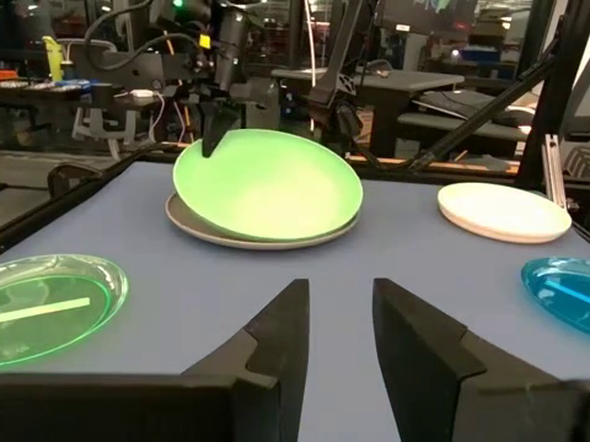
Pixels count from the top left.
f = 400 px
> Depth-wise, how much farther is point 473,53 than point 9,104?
The range offset of point 473,53 beyond point 9,104 is 1491 millimeters.
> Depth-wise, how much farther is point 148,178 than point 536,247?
The range offset of point 148,178 beyond point 536,247 is 157 millimeters.
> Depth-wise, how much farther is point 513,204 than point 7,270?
The range offset of point 513,204 beyond point 7,270 is 230 millimeters.
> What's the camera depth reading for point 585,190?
Seen from the camera, point 585,190 lies at a depth of 713 millimeters.
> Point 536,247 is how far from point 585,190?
A straight line from point 585,190 to point 536,247 would be 296 millimeters long.
